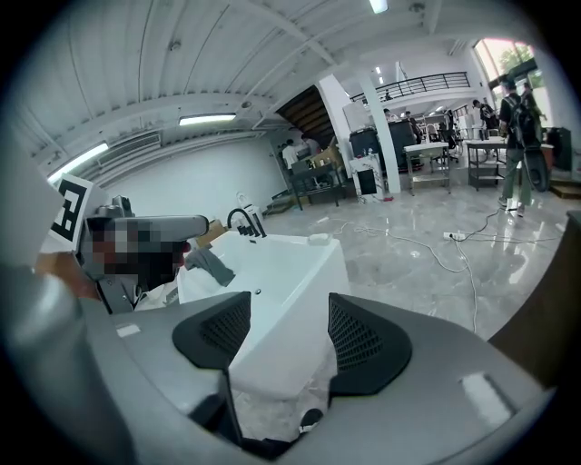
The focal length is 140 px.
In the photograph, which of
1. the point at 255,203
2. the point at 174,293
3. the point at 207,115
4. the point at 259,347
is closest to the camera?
the point at 259,347

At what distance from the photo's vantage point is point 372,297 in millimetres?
809

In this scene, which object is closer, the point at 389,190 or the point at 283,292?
the point at 283,292

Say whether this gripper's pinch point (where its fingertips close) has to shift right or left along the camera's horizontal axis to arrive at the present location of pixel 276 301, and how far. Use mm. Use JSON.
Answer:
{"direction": "left", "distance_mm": 109}

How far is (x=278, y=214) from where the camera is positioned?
3586 millimetres

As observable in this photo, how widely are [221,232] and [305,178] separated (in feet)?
6.68

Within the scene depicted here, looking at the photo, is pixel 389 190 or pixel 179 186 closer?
pixel 389 190

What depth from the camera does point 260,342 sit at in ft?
1.02

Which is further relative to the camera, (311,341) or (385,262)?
(385,262)

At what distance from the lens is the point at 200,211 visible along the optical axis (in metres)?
3.00

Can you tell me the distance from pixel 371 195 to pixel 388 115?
8.655 ft

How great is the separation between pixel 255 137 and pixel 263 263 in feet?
14.53

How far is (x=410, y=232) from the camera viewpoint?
117.3 centimetres

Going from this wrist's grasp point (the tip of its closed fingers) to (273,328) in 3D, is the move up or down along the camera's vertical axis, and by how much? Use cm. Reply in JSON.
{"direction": "down", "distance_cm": 24.3}

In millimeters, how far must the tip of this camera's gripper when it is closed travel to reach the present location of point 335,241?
565

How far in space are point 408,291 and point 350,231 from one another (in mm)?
1023

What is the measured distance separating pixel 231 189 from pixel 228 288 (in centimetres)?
302.2

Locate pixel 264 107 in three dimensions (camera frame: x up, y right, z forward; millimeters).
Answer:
(3019, -677, 2785)

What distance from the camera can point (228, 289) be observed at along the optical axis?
1290mm

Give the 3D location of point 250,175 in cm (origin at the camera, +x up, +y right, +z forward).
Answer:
(158.3, -127.7, 399.8)

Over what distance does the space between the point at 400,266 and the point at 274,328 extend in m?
1.09

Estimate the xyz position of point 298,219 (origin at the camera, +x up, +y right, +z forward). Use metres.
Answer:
(0.154, 0.139, 2.768)

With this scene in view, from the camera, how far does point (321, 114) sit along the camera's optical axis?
10.205 ft

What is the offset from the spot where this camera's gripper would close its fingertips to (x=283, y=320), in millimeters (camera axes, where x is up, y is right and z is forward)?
(-233, -17, 265)

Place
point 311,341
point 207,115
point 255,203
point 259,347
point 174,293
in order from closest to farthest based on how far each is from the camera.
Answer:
point 259,347, point 311,341, point 174,293, point 207,115, point 255,203

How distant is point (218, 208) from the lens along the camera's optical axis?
131.05 inches

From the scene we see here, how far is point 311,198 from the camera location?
334.9cm
